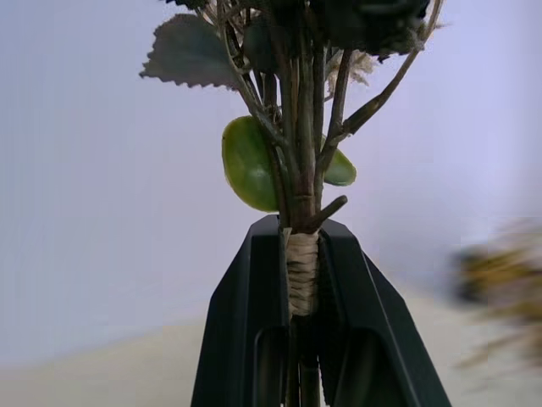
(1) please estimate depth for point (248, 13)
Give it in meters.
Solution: Maybe 0.084 meters.
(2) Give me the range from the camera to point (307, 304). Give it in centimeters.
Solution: Around 7.4 centimeters.
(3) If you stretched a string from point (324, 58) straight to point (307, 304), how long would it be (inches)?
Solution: approx 2.3 inches
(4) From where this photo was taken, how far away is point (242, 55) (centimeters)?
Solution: That's 8.9 centimeters.
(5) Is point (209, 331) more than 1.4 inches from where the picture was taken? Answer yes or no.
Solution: Yes
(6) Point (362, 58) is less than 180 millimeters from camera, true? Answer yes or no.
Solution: Yes
